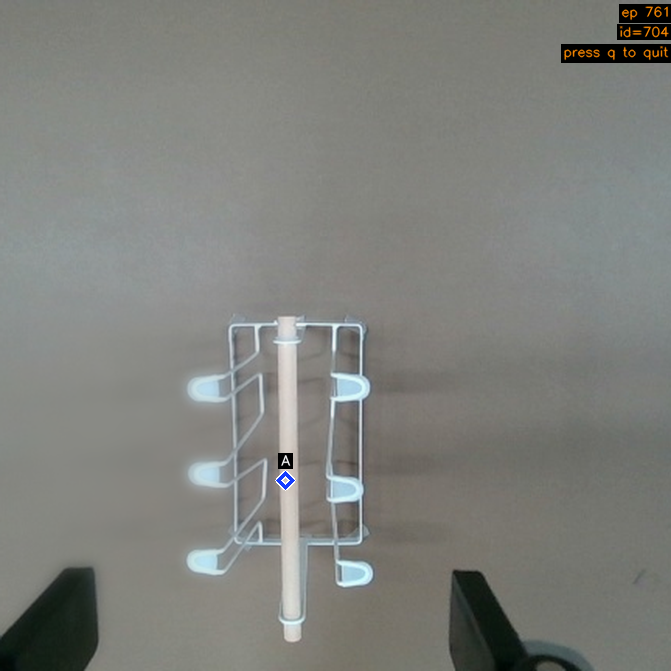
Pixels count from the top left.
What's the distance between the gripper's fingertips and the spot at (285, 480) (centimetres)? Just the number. 28.0
